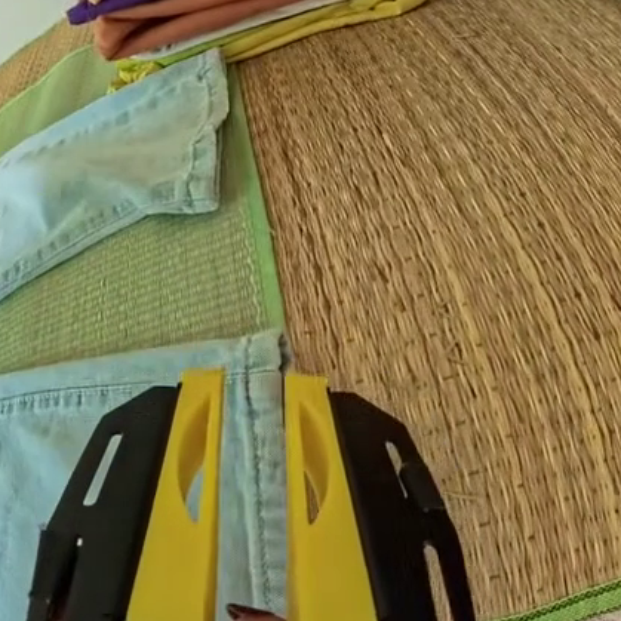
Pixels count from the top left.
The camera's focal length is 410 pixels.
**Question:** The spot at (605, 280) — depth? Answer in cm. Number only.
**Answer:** 20.1

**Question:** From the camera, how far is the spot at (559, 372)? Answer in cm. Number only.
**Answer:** 18.8

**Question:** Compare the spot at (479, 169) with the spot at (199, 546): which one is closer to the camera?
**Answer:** spot at (199, 546)

